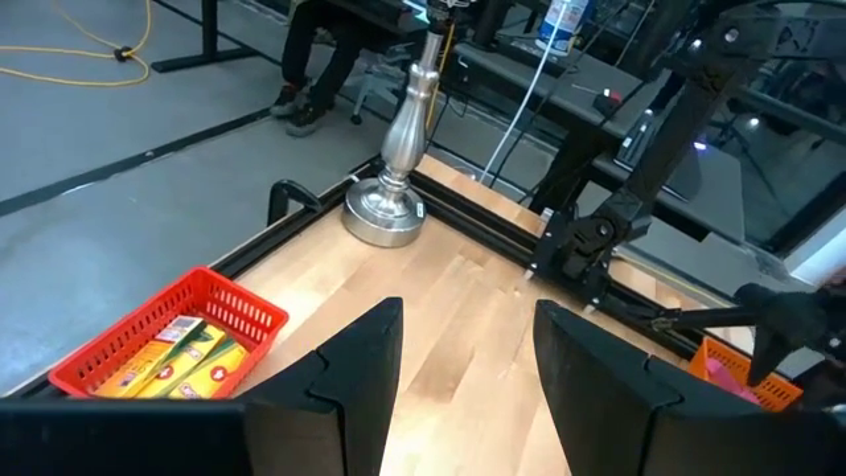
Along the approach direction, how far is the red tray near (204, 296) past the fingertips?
I'd say 30.7 cm.
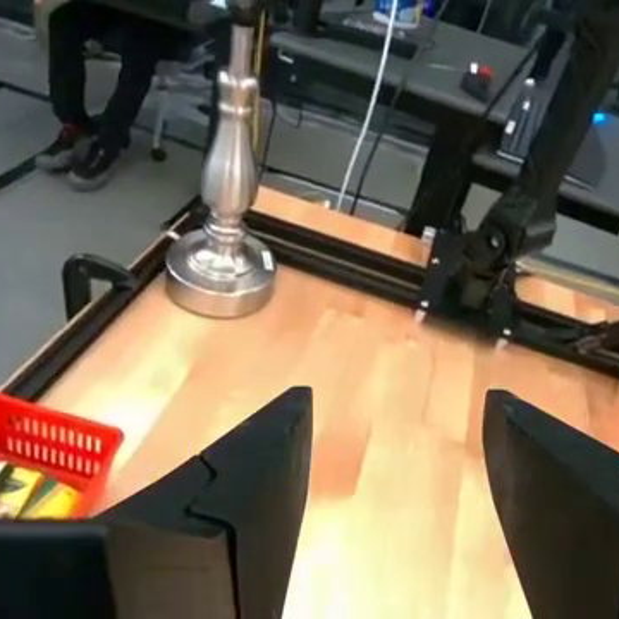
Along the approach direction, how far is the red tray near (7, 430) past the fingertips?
I'd say 27.6 cm.
